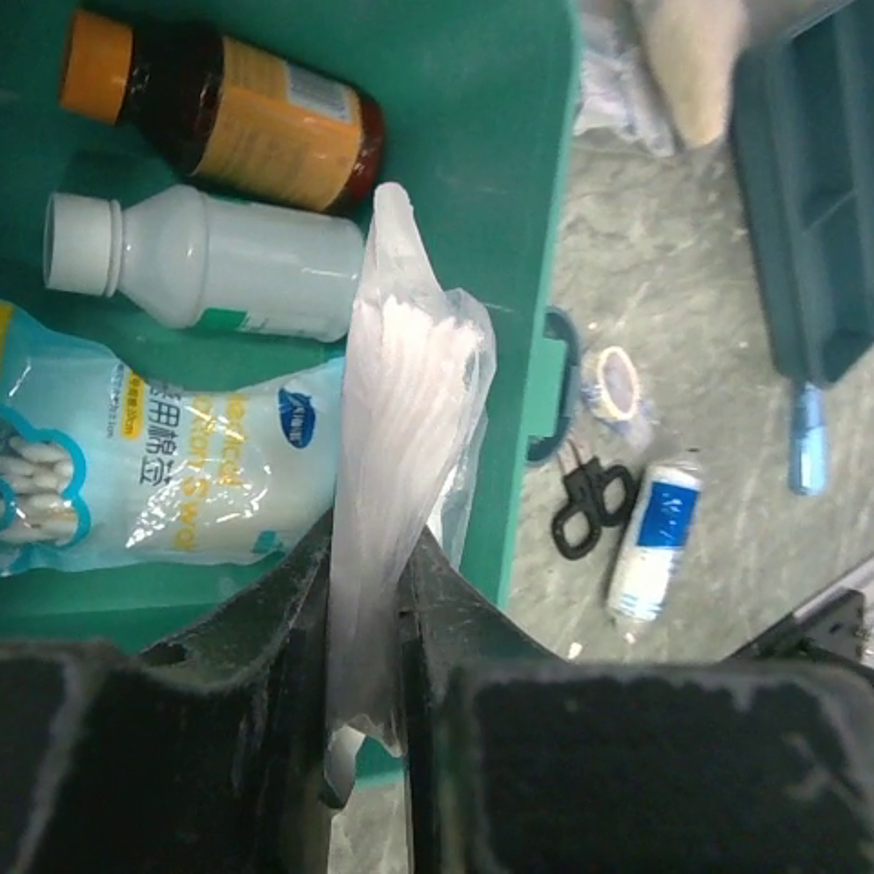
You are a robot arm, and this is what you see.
[request] Please estimate the real-world length of the brown bottle at pixel [246, 119], taking its longest visible dimension.
a: 26.1 centimeters b: 9.8 centimeters c: 16.0 centimeters
[reply] b
[request] Does the brown bottle at pixel [246, 119] measure less than 2.1 centimeters from side to side?
a: No b: Yes
[reply] a
